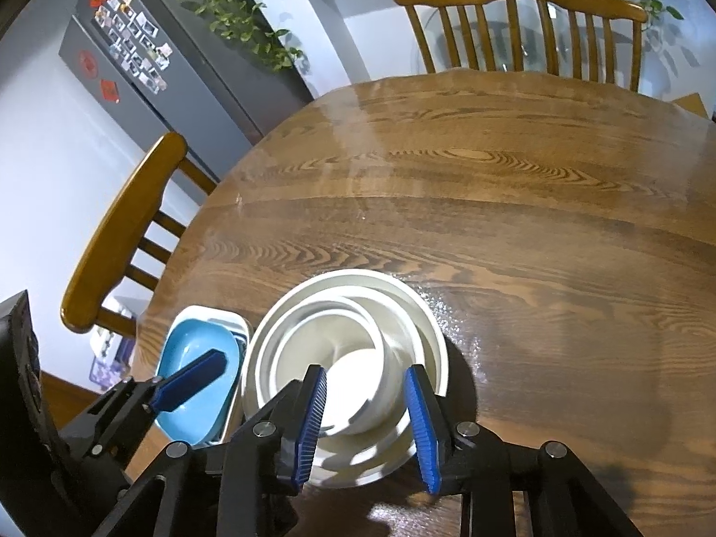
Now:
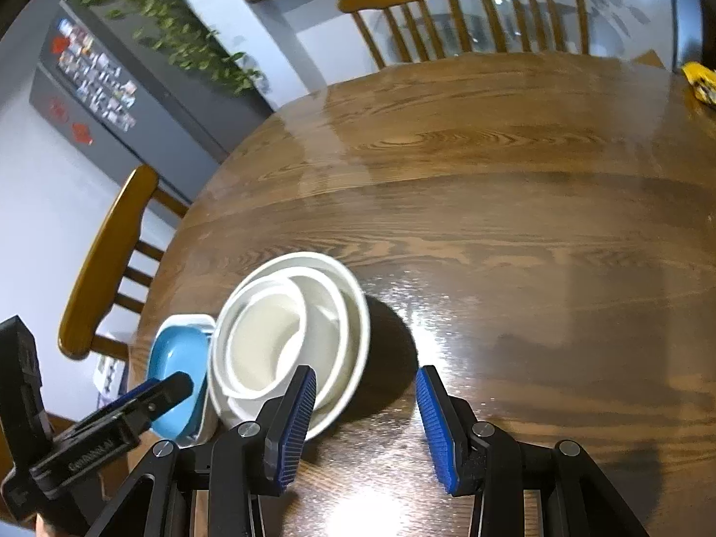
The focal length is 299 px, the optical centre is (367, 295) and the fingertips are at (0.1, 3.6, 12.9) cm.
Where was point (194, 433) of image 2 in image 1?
[216, 438]
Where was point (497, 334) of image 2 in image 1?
[555, 383]
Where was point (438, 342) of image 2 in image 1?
[498, 385]
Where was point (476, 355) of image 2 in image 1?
[533, 402]
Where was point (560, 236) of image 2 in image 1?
[622, 291]
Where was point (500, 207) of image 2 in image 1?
[569, 250]
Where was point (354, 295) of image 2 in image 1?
[426, 326]
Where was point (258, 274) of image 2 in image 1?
[311, 285]
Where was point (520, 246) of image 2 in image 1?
[584, 296]
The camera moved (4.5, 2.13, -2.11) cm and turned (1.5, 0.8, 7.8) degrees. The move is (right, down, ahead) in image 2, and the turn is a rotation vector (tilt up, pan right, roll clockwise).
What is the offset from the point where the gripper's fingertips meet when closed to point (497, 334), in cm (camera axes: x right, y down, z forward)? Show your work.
In image 1: (555, 383)
Lens distortion: too large to triangulate
Depth by eye ~ 19.6 cm
Right of the camera ~ 9.2 cm
Down from the camera ~ 2.7 cm
From the fingertips = (right, down, depth) - fingertips = (9.2, 2.7, 19.6) - (0.1, 3.6, 12.9) = (9.1, -0.9, 6.7) cm
Between the fingers? no
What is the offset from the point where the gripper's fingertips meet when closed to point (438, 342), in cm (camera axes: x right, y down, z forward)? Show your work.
In image 1: (498, 385)
Lens distortion: too large to triangulate
Depth by eye ~ 21.1 cm
Right of the camera ~ 5.2 cm
Down from the camera ~ 3.4 cm
From the fingertips = (right, down, depth) - fingertips = (5.2, 3.4, 21.1) - (0.1, 3.6, 12.9) = (5.1, -0.2, 8.2) cm
Between the fingers? no
